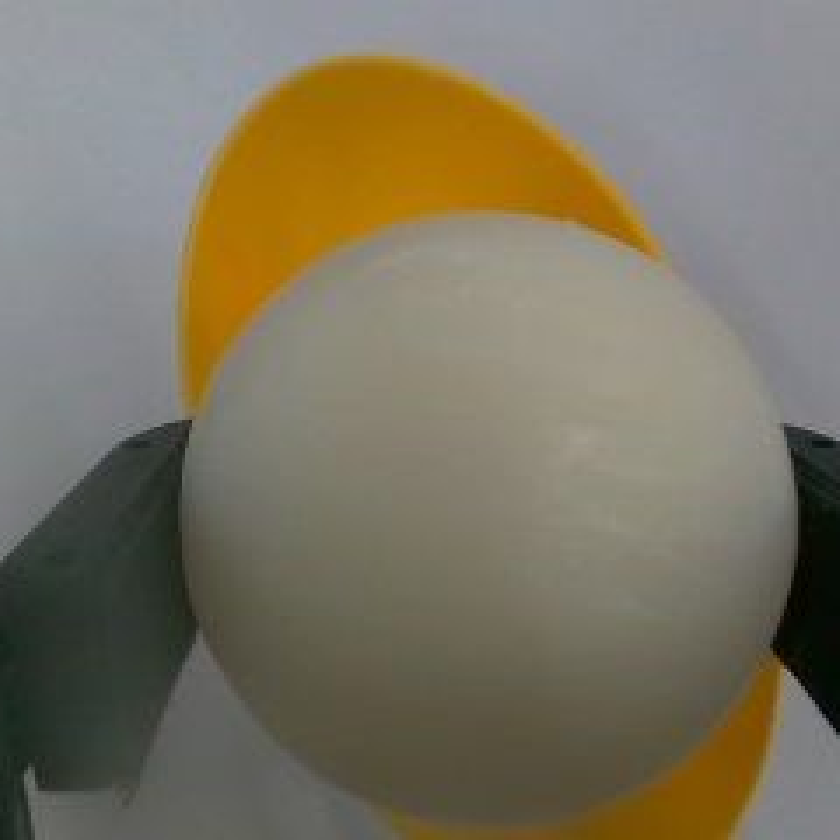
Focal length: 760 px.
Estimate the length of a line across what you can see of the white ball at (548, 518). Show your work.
True span ≈ 6.2 cm
Opposite edges: (183, 518), (792, 518)
Apparent span = 792 − 183 = 609 px
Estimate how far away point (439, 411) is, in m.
0.07
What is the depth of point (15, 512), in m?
0.17
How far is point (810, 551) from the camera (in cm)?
8.1
